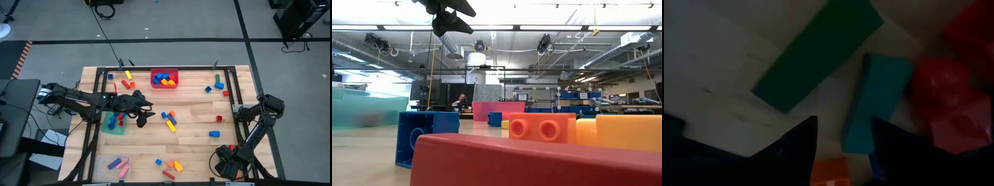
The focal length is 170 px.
| move to the green bar seen at (819, 53) in tool frame | left 16 millimeters, up 44 millimeters, back 7 millimeters |
| left-right and up-down from the gripper's centerline to the teal block seen at (875, 105) | right 18 millimeters, up 11 millimeters |
